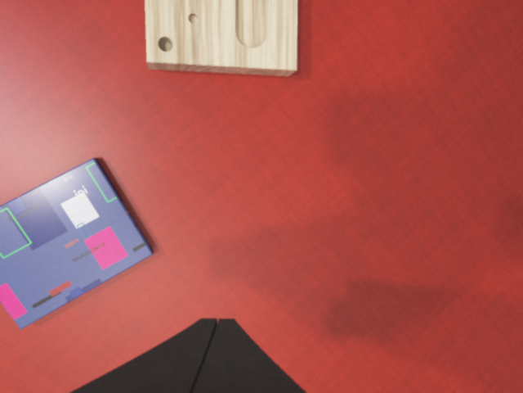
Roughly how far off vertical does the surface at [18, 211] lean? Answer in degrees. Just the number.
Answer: 90
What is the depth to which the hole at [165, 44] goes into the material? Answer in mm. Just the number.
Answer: 10
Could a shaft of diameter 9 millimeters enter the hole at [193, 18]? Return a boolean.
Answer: False
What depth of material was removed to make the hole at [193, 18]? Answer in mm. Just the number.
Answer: 3
